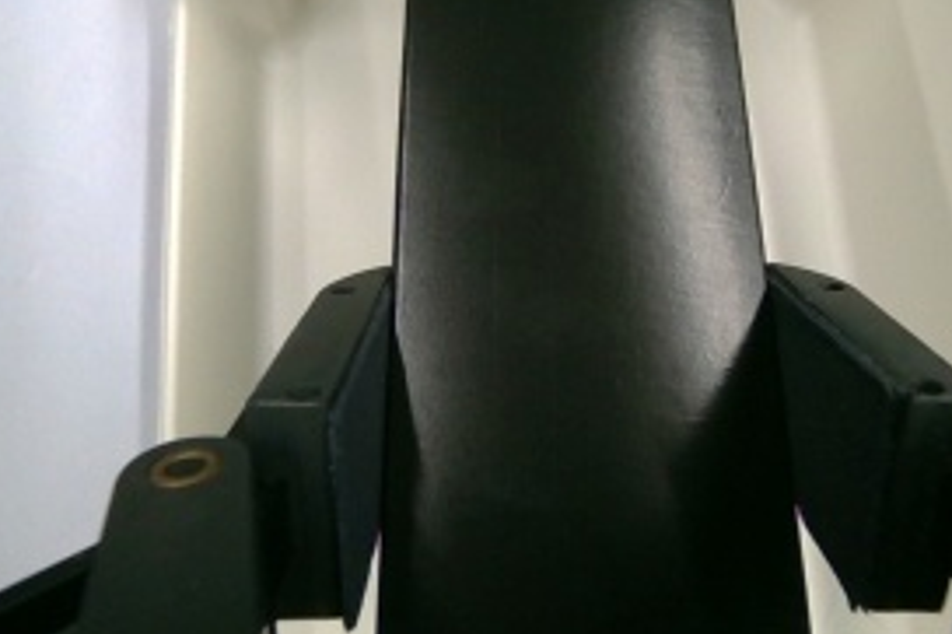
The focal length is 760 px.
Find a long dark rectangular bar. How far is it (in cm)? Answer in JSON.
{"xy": [593, 562], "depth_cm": 8.3}
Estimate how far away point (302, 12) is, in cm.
23.1
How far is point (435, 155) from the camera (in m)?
0.10
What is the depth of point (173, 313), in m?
0.18
